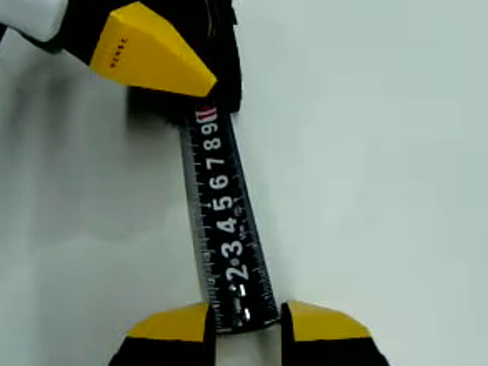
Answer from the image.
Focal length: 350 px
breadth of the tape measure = 2.4 cm
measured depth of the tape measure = 11.0 cm
